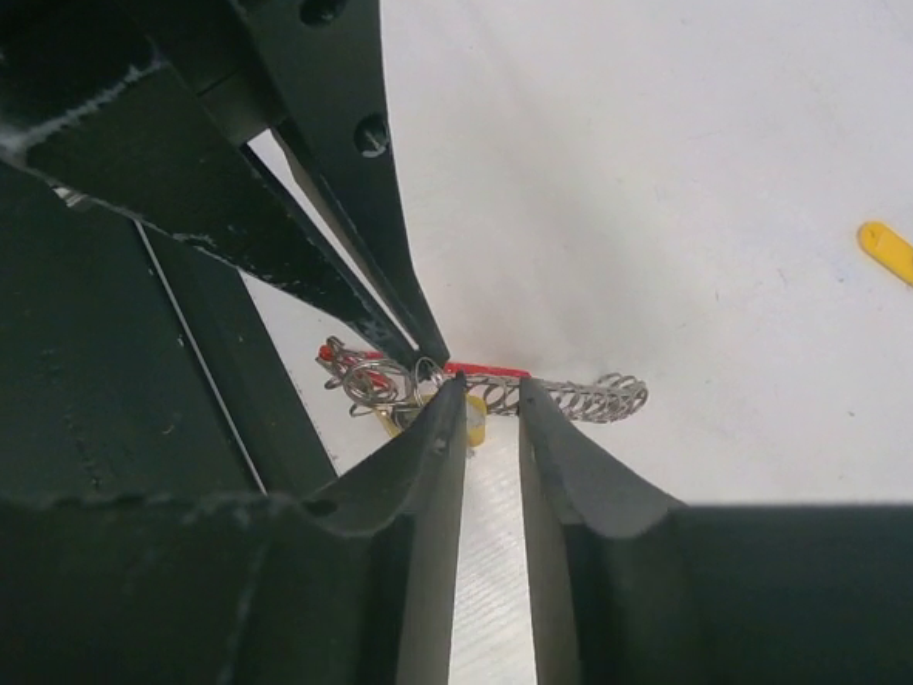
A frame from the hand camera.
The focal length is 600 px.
Measured from the fingertips, the small yellow-headed key at <884, 245> is 0.318 m away.
